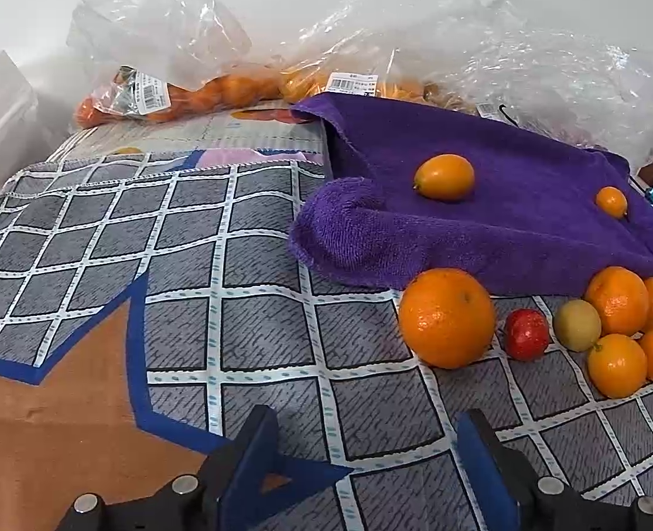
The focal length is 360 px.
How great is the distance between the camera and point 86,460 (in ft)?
0.300

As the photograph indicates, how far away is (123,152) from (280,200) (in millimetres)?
168

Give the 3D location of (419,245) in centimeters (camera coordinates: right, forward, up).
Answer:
(4.0, 15.3, 0.9)

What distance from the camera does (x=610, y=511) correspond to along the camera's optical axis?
46mm

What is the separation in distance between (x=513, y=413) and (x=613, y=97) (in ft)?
1.323

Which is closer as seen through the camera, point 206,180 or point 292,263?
point 292,263

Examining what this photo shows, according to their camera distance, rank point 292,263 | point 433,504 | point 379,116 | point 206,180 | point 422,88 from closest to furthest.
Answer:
1. point 433,504
2. point 292,263
3. point 206,180
4. point 379,116
5. point 422,88

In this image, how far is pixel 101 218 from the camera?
7.83 inches

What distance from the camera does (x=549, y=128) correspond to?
359 mm

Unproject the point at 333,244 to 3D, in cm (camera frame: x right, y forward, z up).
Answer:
(0.3, 15.6, 0.9)

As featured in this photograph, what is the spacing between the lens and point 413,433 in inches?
4.45

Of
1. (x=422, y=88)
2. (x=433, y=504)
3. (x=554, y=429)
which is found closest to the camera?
(x=433, y=504)

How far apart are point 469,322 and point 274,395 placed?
0.250ft

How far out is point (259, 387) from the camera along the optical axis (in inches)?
4.80

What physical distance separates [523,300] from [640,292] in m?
0.072

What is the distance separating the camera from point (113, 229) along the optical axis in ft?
0.622

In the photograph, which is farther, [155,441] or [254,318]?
[254,318]

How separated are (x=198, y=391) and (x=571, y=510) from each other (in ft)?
0.392

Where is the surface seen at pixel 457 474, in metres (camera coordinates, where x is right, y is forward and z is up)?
(0.043, 0.100, -0.069)

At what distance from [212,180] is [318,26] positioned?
257mm

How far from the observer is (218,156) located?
0.259 metres

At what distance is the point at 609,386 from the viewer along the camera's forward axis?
0.400 feet

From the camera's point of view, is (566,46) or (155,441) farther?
(566,46)
